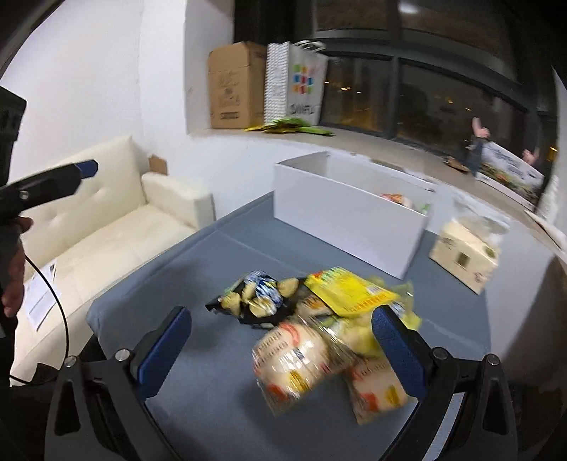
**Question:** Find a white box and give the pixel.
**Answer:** (347, 220)

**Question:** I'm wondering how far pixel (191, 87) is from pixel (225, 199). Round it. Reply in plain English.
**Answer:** I'd say 21 inches.

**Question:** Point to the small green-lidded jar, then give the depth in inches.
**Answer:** This photo doesn't show any small green-lidded jar.

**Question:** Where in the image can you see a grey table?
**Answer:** (213, 408)

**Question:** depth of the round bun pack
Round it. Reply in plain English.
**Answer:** Around 7 inches.

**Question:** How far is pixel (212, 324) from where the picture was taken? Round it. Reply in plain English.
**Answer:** Roughly 10 inches.

